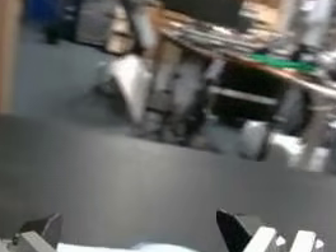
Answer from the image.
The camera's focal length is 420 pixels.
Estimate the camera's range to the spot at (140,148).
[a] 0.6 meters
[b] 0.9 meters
[a] 0.6 meters

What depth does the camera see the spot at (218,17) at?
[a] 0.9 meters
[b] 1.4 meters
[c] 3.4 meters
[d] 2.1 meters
[d] 2.1 meters

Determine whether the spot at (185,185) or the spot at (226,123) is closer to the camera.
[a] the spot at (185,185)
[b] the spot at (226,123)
[a] the spot at (185,185)

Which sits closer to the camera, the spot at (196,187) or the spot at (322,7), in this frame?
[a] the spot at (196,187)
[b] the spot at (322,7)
[a] the spot at (196,187)

